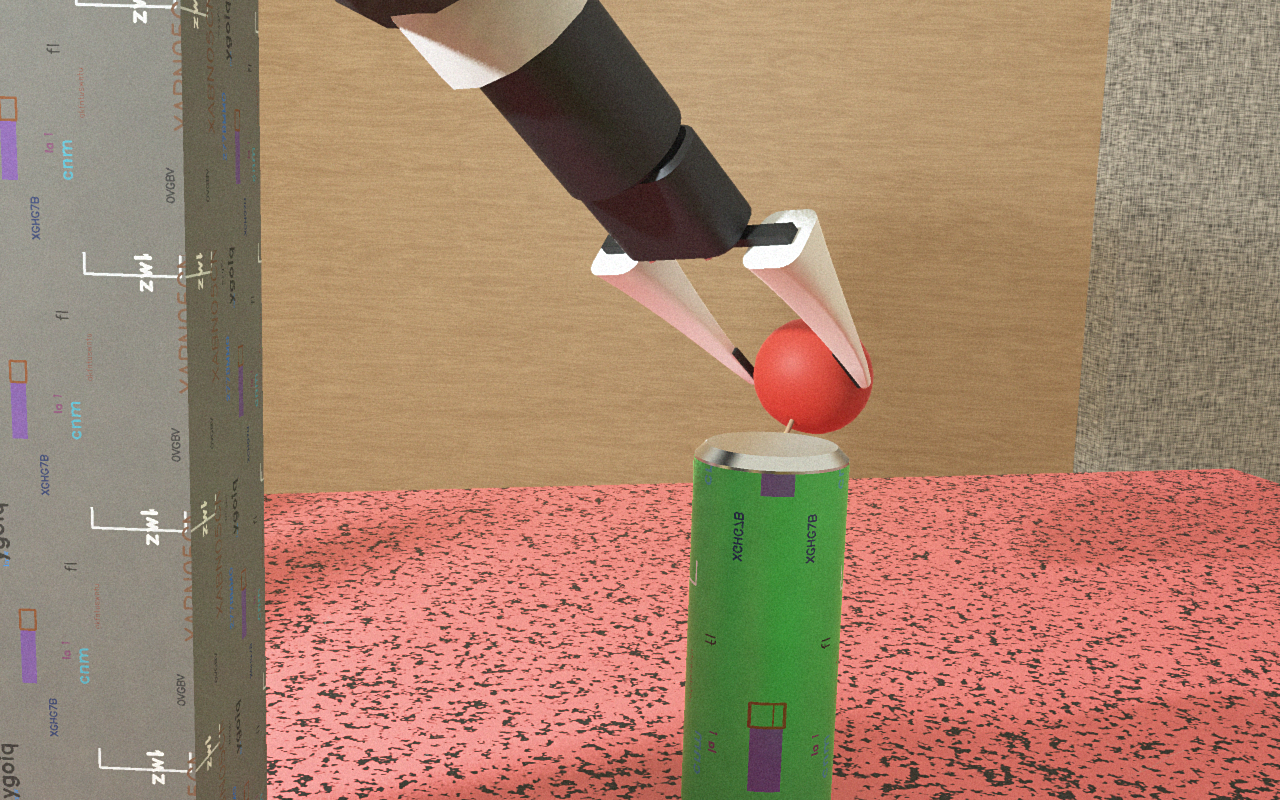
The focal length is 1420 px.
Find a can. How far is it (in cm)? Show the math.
Pixel: (764, 617)
Opposite edges: (688, 614), (840, 620)
Size in pixels = √((840 − 688)² + (620 − 614)²) = 152 px
Actual size ≈ 5.1 cm
Depth = focal length × actual size / size in pixels = 1420 × 5.1 / 152 = 47.6 cm
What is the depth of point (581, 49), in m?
0.553
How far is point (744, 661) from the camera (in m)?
0.472
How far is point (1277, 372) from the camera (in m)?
1.619
